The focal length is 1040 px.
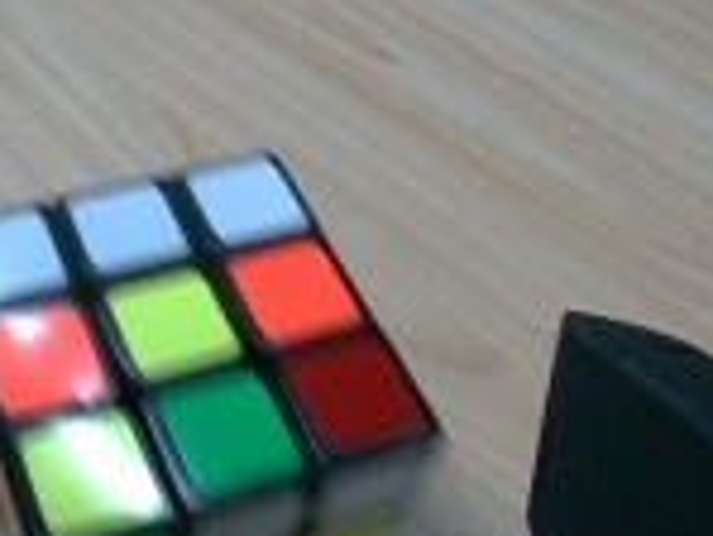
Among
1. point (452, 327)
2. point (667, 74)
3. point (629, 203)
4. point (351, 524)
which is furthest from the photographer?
point (667, 74)

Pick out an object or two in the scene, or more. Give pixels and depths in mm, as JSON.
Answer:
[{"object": "scrambled puzzle cube", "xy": [184, 413], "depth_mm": 127}]

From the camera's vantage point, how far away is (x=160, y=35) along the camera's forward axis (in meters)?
0.265

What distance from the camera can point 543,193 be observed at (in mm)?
252

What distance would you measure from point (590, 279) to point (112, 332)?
13.2cm

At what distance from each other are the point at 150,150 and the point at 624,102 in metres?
0.119

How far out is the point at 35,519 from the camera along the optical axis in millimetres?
114

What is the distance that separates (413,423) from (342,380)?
0.010m

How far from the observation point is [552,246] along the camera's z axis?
0.242 meters

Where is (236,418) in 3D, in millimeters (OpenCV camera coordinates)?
(-15, 19, 129)

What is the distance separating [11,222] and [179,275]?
0.025 meters

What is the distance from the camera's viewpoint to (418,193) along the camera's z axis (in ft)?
0.803

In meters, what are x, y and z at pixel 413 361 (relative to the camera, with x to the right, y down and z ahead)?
(0.010, 0.019, 0.213)

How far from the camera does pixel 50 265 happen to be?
13.7cm

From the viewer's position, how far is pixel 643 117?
27.6cm

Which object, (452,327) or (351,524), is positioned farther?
(452,327)

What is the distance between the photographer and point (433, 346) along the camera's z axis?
21.7 centimetres

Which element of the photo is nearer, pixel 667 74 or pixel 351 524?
pixel 351 524
